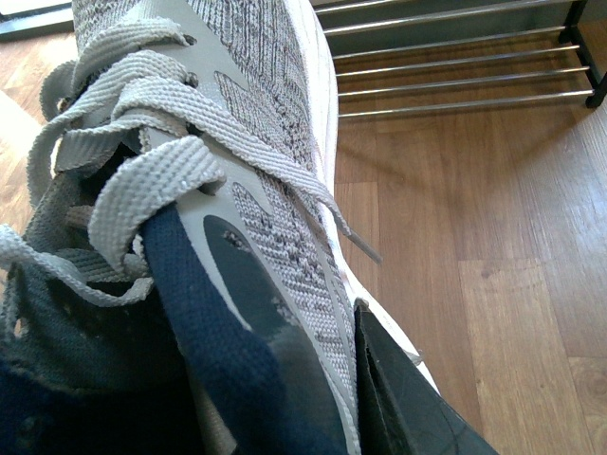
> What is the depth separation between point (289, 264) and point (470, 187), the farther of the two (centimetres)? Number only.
53.0
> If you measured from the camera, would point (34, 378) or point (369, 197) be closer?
point (34, 378)
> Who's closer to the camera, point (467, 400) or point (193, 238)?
point (193, 238)
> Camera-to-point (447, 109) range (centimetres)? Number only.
69.8
